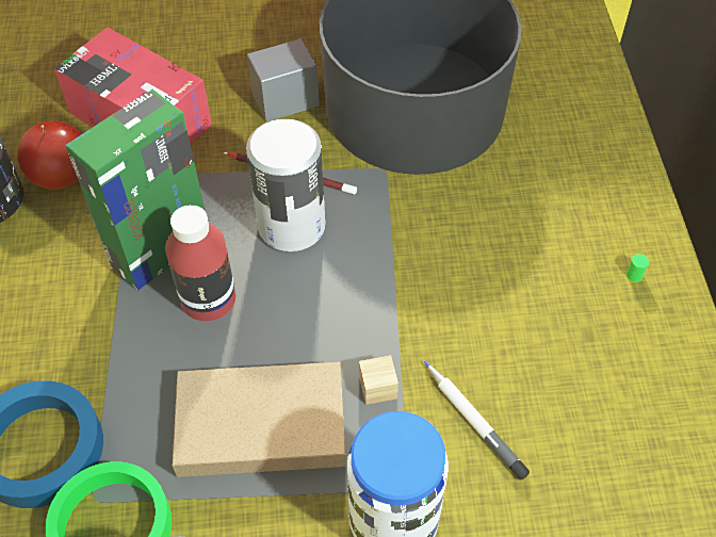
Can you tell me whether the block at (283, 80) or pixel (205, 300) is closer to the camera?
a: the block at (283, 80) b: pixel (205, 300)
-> b
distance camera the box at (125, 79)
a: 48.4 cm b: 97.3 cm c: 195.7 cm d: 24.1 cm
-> b
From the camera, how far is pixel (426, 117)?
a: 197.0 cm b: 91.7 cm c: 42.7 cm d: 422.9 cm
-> b
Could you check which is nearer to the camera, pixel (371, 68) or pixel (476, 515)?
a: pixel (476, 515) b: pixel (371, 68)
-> a
